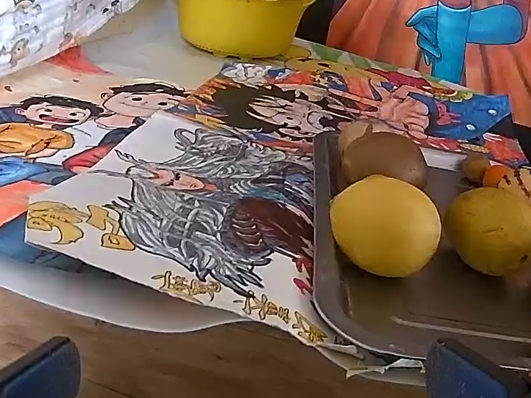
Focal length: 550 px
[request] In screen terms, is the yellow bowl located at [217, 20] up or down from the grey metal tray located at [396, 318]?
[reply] Up
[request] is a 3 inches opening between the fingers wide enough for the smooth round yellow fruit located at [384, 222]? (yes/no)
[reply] Yes
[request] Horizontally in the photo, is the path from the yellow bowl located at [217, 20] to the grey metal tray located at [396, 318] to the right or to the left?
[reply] Right
